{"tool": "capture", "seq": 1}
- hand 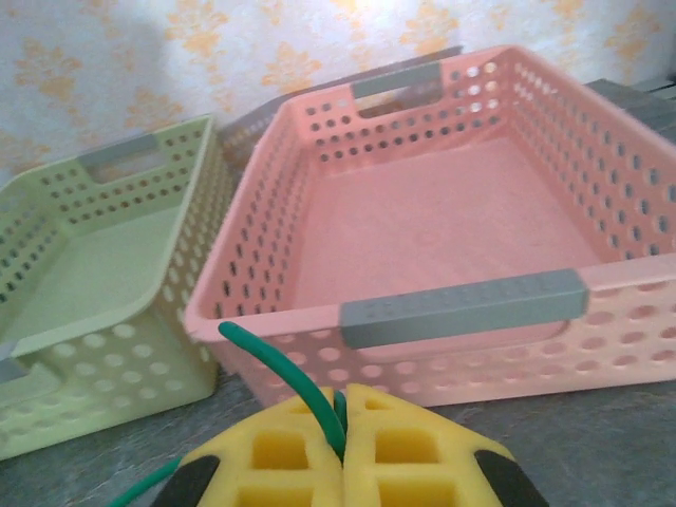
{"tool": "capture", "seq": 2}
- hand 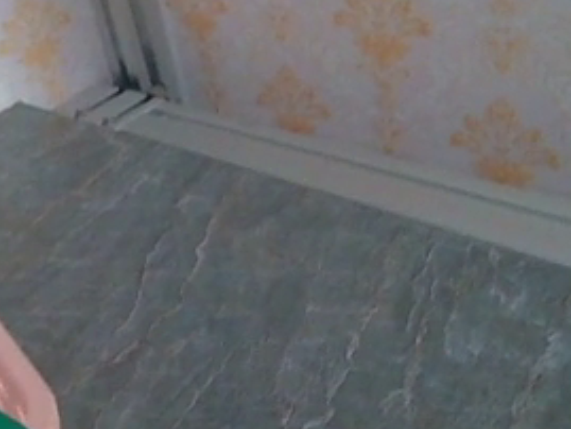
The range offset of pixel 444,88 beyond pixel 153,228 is 6.8 centimetres.
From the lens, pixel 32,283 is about 35.9 centimetres away.
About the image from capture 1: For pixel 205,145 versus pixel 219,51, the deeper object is pixel 219,51.
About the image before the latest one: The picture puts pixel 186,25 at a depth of 37.2 centimetres.
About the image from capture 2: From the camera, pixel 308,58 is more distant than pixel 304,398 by 22.3 centimetres.
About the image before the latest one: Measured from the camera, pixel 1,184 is 42.5 centimetres away.
